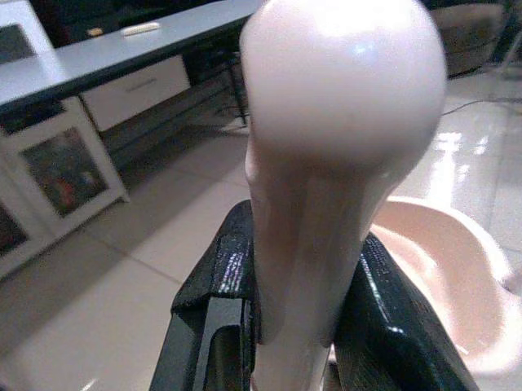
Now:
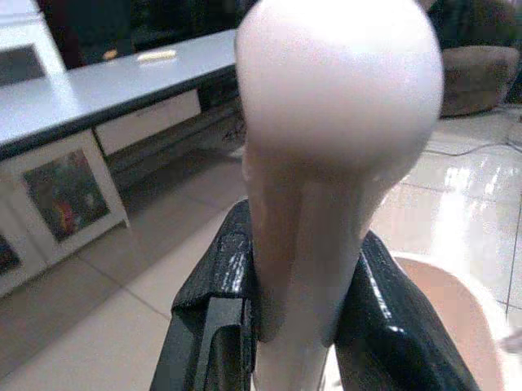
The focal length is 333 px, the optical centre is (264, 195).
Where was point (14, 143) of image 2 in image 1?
[10, 107]
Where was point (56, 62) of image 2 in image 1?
[44, 42]
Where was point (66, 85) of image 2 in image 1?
[54, 60]
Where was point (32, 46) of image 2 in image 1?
[18, 27]
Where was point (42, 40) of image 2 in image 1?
[27, 20]
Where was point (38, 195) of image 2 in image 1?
[38, 173]
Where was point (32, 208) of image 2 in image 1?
[33, 186]
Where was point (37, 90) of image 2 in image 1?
[27, 66]
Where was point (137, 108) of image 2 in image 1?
[124, 73]
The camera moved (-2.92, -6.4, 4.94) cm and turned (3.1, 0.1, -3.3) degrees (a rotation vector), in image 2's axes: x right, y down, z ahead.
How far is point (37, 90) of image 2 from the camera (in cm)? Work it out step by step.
Match in image 1: (27, 66)
Lens distortion: small
Without the rotation = (27, 66) rotated by (-3.1, -0.1, 3.3) degrees = (38, 73)
Parallax in y = 73 - 90 = -17 px
Pixels from centre = 73 - 195 = -122 px
Depth = (focal length · move down - pixels from centre · move ahead) / parallax = (333 · (-6.4) - (-122) · 4.94) / (-17) = (-2131.2 - (-602.68)) / (-17) = -1528.52 / (-17) = 89.9 cm
